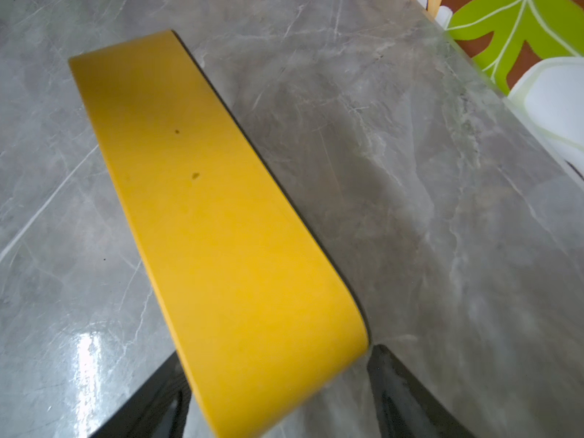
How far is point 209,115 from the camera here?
0.084 meters

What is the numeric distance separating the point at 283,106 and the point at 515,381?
24.1 centimetres

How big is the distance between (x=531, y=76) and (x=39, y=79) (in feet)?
1.559

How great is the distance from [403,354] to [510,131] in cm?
20.4

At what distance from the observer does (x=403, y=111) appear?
0.744ft

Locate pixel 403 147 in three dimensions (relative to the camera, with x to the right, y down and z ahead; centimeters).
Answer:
(9.3, -5.6, 21.1)

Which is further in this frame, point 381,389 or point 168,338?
point 168,338

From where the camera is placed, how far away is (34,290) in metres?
0.154

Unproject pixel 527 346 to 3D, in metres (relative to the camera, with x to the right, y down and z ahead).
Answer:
(0.142, 0.072, 0.156)

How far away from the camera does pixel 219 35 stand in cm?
26.1

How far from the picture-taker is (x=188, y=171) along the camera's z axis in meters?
0.074

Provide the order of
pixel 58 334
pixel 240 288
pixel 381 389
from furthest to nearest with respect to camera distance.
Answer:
1. pixel 58 334
2. pixel 381 389
3. pixel 240 288

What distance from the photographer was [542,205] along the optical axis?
0.195 meters

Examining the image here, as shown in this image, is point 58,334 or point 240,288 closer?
point 240,288

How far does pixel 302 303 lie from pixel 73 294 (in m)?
0.175

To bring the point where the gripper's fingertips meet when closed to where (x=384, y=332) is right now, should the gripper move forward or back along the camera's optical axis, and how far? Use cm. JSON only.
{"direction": "forward", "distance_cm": 6.0}

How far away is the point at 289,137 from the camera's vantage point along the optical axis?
0.691 ft

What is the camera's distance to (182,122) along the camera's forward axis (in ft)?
0.269

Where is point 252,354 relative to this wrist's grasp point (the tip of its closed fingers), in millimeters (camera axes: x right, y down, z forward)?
(-5, -21, -38)

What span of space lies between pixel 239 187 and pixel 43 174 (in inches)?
8.57

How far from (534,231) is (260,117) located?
225mm

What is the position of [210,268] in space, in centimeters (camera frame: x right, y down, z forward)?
(-2.1, 1.2, 6.3)

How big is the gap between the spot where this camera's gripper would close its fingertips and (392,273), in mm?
104

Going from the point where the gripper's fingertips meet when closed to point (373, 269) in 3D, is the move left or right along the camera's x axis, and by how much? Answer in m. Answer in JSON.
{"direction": "right", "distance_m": 0.059}

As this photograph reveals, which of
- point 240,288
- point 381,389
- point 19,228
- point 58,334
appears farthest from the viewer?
point 19,228

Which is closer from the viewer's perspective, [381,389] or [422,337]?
[381,389]

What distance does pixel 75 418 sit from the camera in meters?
0.130
